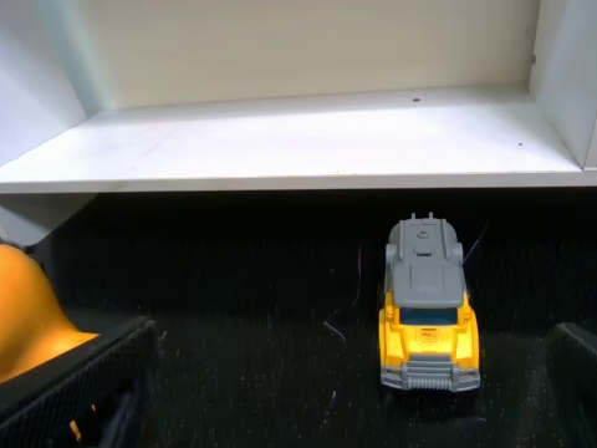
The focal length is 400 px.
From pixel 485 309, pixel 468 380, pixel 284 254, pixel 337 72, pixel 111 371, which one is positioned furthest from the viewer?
pixel 337 72

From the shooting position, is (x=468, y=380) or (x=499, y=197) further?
(x=499, y=197)

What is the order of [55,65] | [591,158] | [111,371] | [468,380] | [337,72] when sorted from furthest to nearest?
[55,65] > [337,72] > [591,158] > [468,380] > [111,371]

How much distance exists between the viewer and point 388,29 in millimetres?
409

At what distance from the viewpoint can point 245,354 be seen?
29.1 centimetres

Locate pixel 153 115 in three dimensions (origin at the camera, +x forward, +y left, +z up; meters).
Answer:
(0.505, 0.175, 0.133)

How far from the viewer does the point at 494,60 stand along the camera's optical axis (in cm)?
40.1

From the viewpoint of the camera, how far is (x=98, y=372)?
0.265 feet

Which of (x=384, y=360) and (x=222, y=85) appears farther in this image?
(x=222, y=85)

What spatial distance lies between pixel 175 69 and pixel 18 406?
494 millimetres

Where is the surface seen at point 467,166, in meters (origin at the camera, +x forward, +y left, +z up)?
(0.283, -0.122, 0.042)

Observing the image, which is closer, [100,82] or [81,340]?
[81,340]

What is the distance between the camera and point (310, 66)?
453 mm

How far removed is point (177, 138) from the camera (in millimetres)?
419

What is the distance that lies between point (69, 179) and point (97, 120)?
180mm

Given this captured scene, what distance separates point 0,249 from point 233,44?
1.110 ft

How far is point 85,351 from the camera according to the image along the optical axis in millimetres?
84

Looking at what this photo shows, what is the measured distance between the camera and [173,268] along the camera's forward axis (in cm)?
39.3

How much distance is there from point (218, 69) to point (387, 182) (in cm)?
29.0

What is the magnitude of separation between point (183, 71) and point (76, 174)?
0.626 feet

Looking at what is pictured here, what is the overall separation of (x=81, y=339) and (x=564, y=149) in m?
0.340

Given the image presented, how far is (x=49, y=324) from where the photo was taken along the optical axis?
21.7cm

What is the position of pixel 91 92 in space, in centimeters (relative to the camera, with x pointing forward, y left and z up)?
(54.4, 26.8, 17.1)
